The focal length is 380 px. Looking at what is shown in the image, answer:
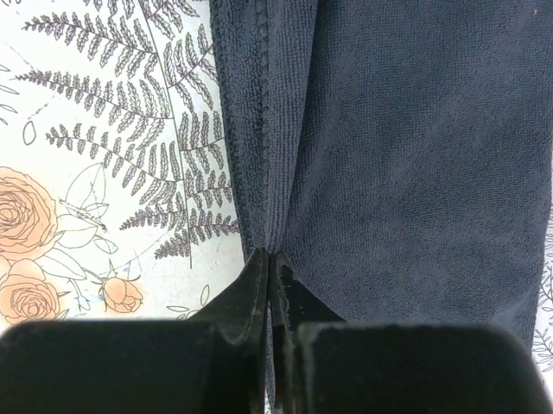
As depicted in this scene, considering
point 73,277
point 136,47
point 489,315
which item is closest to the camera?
point 136,47

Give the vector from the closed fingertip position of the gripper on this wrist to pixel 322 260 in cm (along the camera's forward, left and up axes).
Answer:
(2.1, -2.4, -0.5)

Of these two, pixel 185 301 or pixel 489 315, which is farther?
pixel 489 315

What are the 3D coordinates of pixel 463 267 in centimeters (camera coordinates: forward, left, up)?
(18.3, -9.1, -3.0)

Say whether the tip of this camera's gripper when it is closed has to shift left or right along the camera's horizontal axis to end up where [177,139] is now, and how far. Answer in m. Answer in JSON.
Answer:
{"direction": "left", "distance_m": 0.037}

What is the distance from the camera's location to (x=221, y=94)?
0.466 feet

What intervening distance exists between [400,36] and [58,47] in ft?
0.42

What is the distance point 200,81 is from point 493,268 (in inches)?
6.43

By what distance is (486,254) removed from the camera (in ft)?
0.60

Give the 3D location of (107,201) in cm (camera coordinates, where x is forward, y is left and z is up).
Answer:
(15.4, 7.0, 0.2)

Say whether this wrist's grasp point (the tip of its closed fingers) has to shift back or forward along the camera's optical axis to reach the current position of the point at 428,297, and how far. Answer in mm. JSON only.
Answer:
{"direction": "forward", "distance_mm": 37}

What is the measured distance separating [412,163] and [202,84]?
3.69 inches

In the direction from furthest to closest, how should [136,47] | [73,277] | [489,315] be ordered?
[489,315] > [73,277] > [136,47]

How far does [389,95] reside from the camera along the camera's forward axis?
6.02 inches

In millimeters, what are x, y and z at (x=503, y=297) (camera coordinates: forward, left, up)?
(192, -117, -47)

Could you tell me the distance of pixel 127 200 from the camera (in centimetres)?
15.5

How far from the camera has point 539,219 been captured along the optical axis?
0.594 ft

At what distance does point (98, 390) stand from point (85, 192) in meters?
0.14

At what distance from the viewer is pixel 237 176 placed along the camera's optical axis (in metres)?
0.15

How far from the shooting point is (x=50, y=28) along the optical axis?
0.13 meters

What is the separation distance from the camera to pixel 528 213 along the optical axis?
0.585 feet

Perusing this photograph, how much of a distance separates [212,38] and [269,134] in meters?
0.04

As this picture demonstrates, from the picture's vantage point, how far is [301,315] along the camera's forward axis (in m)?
0.08

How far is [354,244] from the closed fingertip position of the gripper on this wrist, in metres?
0.04

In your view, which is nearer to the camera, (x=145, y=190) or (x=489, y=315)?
(x=145, y=190)

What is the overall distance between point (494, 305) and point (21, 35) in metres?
0.24

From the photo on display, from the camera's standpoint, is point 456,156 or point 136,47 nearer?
point 136,47
